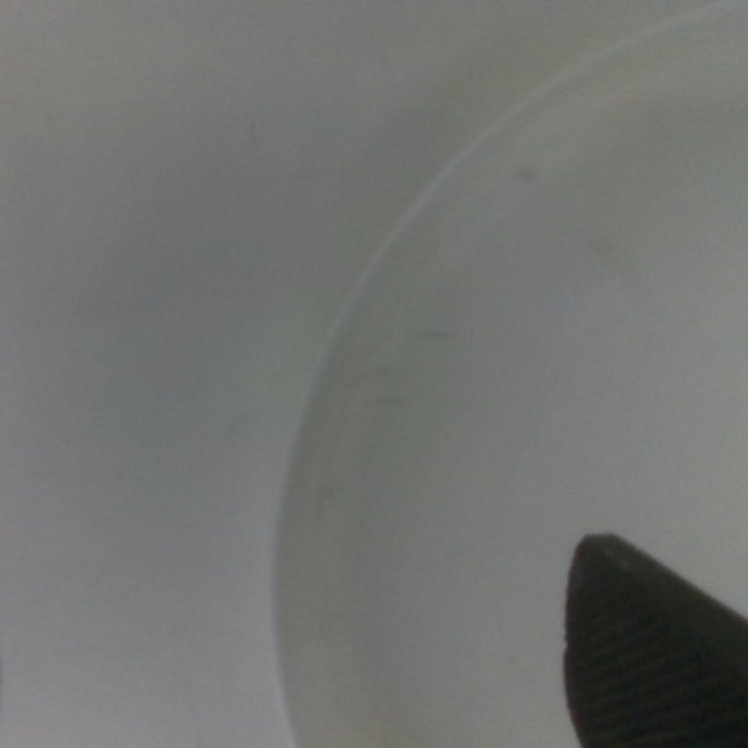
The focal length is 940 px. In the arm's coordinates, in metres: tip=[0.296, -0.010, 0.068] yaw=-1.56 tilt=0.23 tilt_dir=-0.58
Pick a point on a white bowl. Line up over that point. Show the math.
White bowl: at (622, 375)
Going straight down, the gripper lands at: (231, 494)
Offset right in the picture ≈ 0.070 m
Offset up in the picture ≈ 0.020 m
Picture right, in the arm's axes = (cos(yaw), sin(yaw)) = (cos(-1.56), sin(-1.56)) = (0.011, -1.000)
Picture up, in the arm's axes = (-sin(yaw), cos(yaw)) = (1.000, 0.011)
Move = offset right × picture right + offset up × picture up = 0.070 × (0.011, -1.000) + 0.020 × (1.000, 0.011) = (0.021, -0.070) m
Target = tip + move = (0.296, -0.010) + (0.021, -0.070) = (0.317, -0.080) m
Length of the move = √(0.021² + (-0.070)²) = 0.073 m
Already lined up (within 0.02 m)? 0.073 ≥ 0.02, so no
